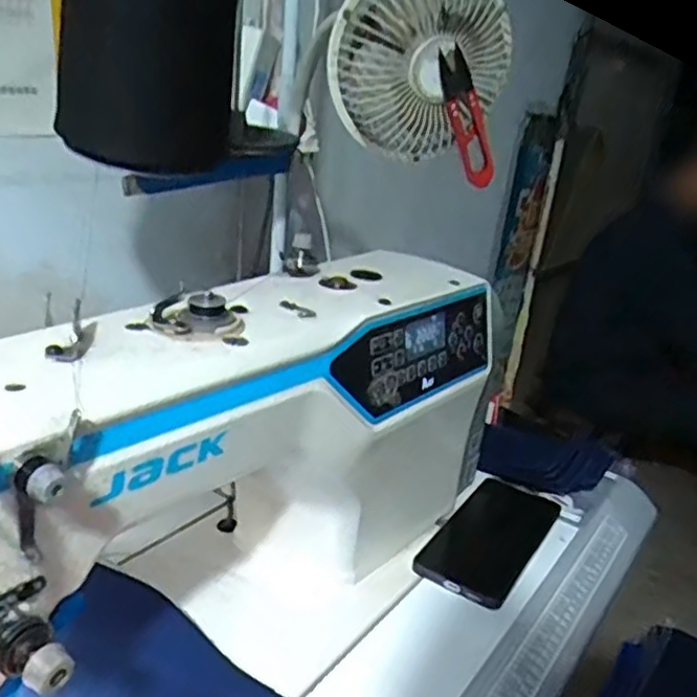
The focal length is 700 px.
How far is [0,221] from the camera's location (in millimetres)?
733

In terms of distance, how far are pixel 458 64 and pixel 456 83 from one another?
0.45 inches

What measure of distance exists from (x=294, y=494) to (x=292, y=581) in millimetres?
95

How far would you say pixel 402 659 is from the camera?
1.689ft

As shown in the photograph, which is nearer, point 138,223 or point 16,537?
point 16,537

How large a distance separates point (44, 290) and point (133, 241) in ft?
0.425

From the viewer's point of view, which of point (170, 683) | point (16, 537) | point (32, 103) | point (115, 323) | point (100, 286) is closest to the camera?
point (16, 537)

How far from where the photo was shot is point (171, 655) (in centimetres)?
43.9

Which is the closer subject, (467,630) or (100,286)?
(467,630)

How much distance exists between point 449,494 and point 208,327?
1.183 ft

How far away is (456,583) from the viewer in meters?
0.546

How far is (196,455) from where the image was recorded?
13.87 inches

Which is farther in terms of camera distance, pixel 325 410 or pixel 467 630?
pixel 467 630

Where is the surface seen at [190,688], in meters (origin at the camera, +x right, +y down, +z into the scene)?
(-0.095, 0.205, 0.422)

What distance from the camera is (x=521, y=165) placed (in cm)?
177.0

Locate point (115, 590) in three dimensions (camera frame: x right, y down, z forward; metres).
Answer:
(-0.158, 0.164, 0.475)

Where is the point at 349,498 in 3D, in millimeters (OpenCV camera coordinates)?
(0, 103, 481)

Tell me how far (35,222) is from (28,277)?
68mm

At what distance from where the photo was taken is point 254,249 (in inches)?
40.99

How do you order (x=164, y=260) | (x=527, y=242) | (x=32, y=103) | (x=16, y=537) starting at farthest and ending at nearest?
1. (x=527, y=242)
2. (x=164, y=260)
3. (x=32, y=103)
4. (x=16, y=537)

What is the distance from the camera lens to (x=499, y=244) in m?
2.021

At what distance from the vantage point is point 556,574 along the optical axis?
22.81 inches

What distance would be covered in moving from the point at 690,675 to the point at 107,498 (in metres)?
0.715
